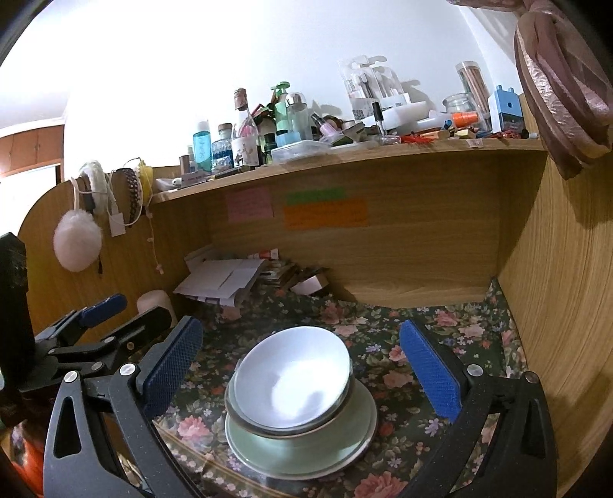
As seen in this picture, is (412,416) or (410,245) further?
(410,245)

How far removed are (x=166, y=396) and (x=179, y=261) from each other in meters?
0.581

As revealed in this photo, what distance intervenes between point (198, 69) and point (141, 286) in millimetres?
706

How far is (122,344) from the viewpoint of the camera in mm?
97

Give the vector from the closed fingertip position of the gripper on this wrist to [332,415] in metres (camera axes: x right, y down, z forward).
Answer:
(0.032, 0.130, 0.072)

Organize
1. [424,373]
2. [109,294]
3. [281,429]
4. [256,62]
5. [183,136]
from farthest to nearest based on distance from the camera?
[183,136] > [256,62] > [109,294] > [281,429] > [424,373]

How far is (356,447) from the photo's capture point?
0.629ft

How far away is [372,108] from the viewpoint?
38.0 centimetres

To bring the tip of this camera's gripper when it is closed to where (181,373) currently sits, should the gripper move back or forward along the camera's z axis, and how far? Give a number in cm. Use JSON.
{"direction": "back", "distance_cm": 4.9}

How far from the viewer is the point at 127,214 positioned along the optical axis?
414 mm

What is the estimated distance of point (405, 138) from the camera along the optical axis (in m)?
0.262

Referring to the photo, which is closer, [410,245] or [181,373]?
[181,373]

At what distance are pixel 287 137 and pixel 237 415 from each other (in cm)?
35.4

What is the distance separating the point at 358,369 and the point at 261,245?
1.362 feet

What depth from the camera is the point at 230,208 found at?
0.648 m

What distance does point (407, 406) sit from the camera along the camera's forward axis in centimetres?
25.2

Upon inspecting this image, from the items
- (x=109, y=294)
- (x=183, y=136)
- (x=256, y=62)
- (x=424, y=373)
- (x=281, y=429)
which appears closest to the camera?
(x=424, y=373)

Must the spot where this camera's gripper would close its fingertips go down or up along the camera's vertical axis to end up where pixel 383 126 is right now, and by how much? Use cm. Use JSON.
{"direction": "up", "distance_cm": 20.5}

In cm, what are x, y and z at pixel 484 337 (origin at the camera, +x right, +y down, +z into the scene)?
(35.9, 16.3, 33.5)

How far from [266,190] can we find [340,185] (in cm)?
19.3

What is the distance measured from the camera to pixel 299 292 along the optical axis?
1.788 ft

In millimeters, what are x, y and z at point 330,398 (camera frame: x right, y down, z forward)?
(36, 170, 240)

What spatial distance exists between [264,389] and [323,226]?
39.0cm

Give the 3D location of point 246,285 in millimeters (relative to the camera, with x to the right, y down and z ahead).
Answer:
(-110, 67, 480)

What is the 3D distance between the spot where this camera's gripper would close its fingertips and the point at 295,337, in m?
0.196

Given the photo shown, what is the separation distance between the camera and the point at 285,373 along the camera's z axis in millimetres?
301
